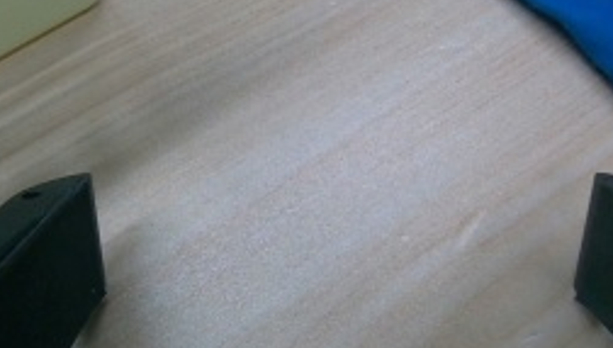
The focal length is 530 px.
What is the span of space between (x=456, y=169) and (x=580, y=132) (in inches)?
1.17

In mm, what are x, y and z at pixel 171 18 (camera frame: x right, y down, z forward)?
(-33, -38, 126)

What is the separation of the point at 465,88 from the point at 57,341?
95 millimetres

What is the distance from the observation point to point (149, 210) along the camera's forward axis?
10.6 centimetres

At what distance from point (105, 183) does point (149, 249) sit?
18mm

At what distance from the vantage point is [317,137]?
0.11 m

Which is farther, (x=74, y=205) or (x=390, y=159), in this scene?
(x=390, y=159)

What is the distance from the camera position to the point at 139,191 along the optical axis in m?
0.11

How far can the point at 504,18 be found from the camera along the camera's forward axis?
0.423 feet

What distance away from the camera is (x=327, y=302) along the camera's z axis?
9.9 cm

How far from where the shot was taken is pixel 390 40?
0.12 m

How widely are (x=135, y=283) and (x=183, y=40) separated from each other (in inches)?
2.28

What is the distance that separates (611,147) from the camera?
0.375 feet

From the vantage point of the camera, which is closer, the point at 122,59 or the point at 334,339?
the point at 334,339

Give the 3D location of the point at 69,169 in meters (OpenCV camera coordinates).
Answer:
(-0.050, -0.001, 0.109)

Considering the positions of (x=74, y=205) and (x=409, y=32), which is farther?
(x=409, y=32)

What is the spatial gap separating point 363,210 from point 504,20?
0.203 feet

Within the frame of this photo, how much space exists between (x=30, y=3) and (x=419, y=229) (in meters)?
0.10

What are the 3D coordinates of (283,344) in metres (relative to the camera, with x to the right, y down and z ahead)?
(-0.004, 0.030, 0.095)

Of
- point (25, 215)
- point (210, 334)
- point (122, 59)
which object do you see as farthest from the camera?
point (122, 59)

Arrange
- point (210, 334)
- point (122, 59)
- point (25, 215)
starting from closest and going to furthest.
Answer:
point (25, 215) → point (210, 334) → point (122, 59)

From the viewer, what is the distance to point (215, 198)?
0.351 ft

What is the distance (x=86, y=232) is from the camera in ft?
0.26
